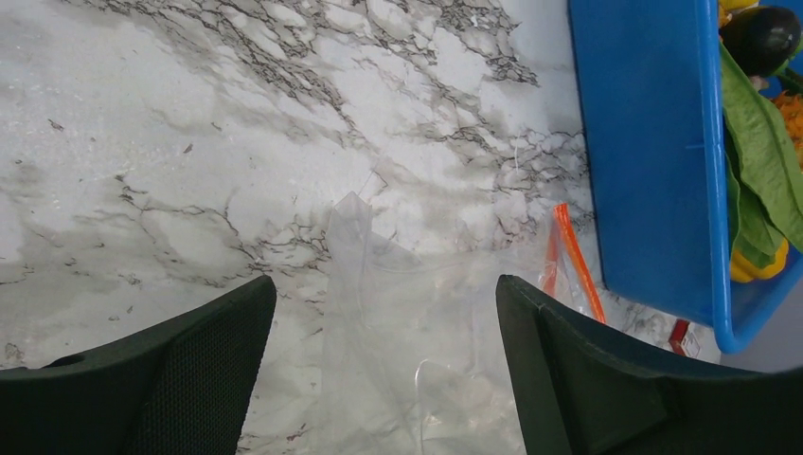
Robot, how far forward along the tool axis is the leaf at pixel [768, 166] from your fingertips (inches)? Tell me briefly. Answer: Looks like 6.2 inches.
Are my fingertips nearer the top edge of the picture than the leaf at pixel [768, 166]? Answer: No.
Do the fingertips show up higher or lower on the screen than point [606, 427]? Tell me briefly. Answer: In the photo, the fingertips appear higher than point [606, 427].
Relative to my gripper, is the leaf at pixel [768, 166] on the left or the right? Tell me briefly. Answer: Right.
